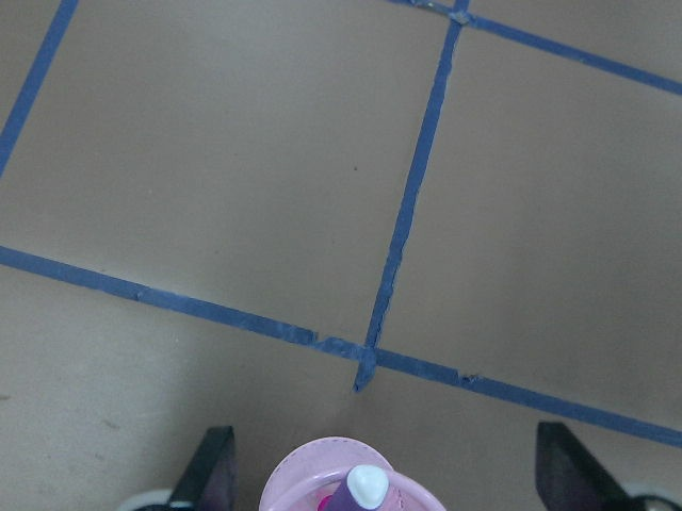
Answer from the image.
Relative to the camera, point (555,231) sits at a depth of 32.3 cm.
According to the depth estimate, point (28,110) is 30.1 cm from the camera.
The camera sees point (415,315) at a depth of 30.3 cm.
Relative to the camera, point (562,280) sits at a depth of 31.7 cm.
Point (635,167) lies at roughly 33.8 cm from the camera.
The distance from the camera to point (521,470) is 29.2 cm.
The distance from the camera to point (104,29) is 31.6 cm.
